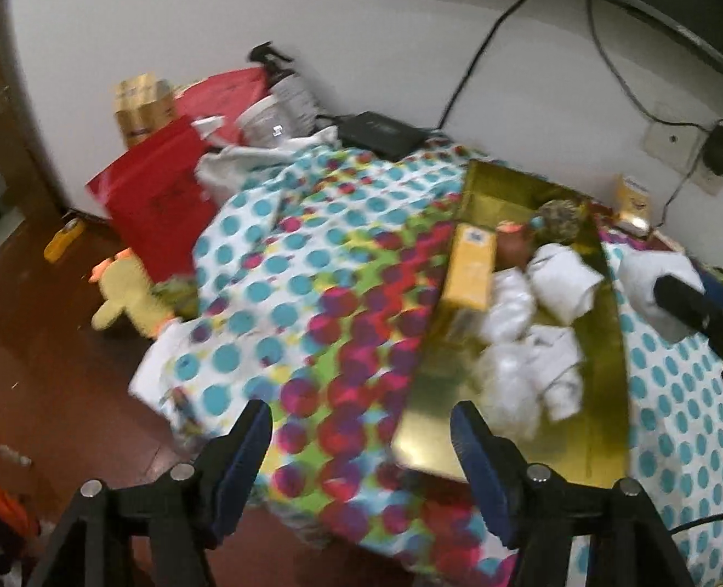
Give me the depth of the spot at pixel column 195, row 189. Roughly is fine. 36 cm
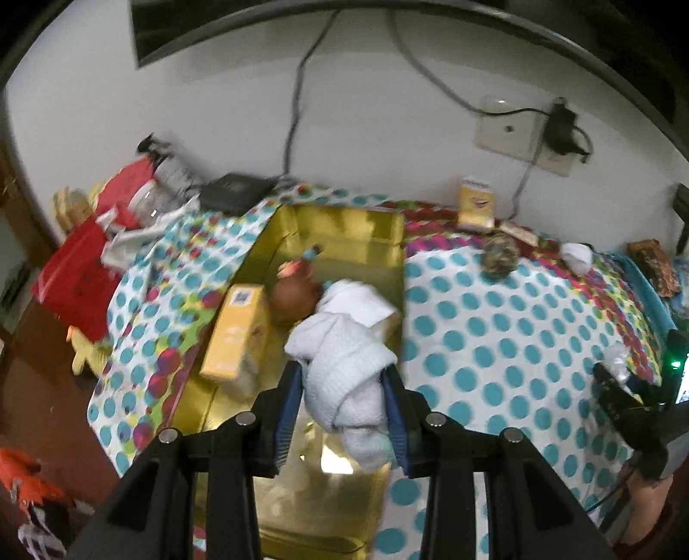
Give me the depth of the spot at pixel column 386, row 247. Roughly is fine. 32 cm
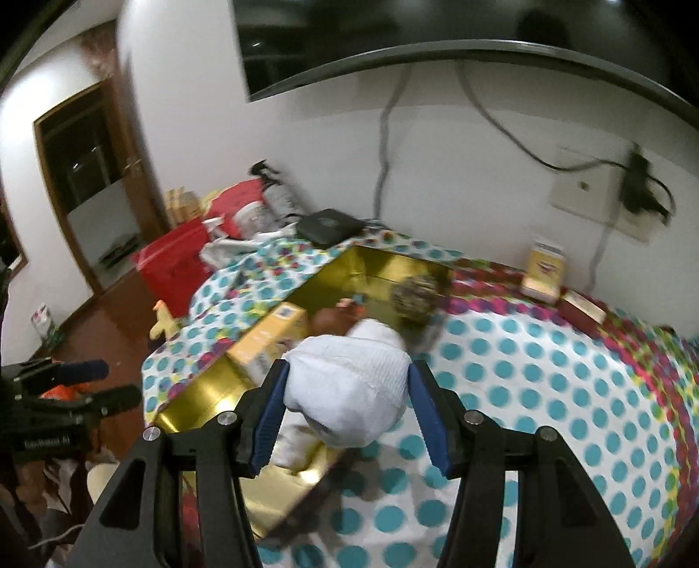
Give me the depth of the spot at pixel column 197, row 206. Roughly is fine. 52 cm
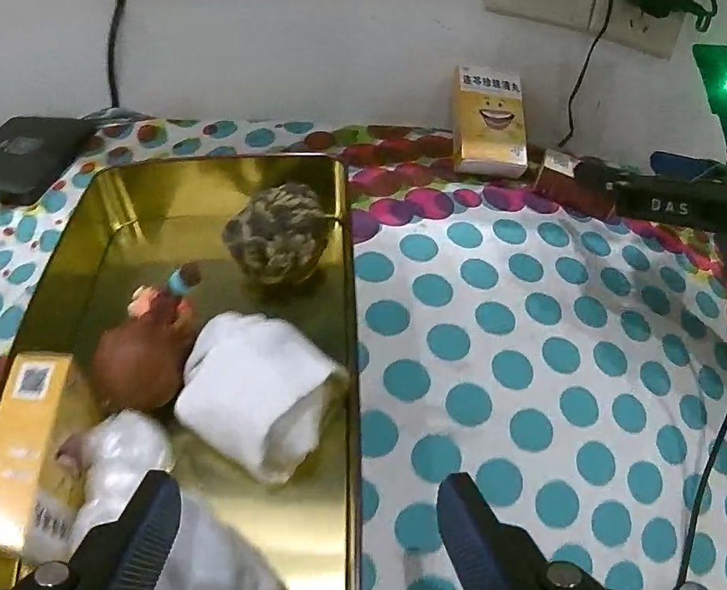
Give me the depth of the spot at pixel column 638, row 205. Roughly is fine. 23 cm
